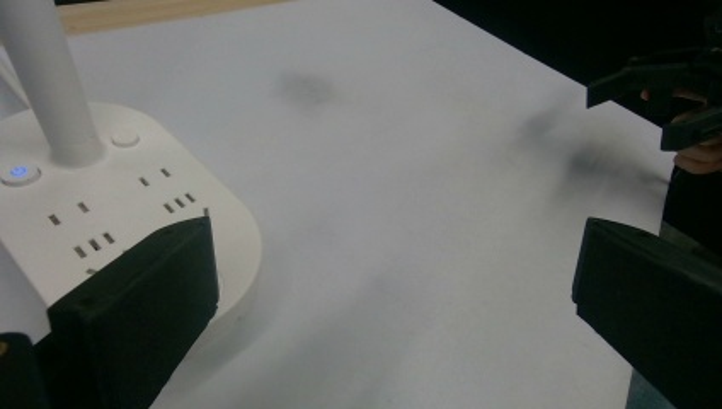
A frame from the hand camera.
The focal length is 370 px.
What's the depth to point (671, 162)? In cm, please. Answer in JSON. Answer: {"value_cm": 46.3}
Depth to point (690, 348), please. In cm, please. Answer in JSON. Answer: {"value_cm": 6.3}
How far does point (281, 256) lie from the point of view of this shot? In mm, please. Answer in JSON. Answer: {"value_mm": 237}
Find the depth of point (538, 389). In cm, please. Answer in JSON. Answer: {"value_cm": 22.4}
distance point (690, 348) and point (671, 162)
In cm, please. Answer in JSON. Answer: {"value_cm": 52.9}
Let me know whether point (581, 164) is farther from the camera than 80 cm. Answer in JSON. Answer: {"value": false}
